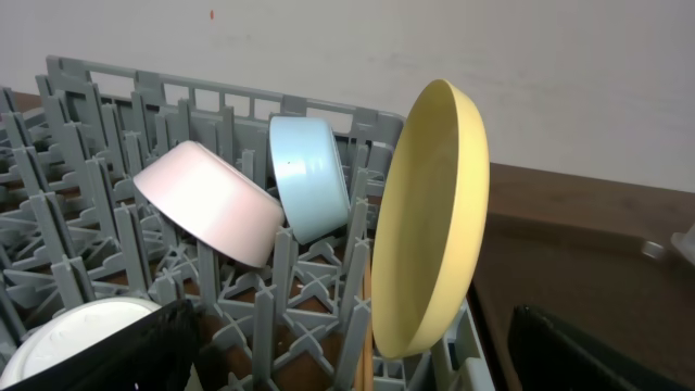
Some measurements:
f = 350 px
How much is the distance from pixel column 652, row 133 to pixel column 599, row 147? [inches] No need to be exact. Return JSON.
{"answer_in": 3}

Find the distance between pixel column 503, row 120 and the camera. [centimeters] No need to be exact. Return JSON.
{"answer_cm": 60}

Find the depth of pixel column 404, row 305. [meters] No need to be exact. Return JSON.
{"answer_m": 0.25}

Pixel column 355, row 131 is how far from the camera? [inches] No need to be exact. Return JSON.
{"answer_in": 18}

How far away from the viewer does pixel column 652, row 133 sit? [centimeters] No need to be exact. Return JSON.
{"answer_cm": 61}

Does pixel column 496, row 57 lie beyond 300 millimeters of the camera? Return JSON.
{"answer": true}

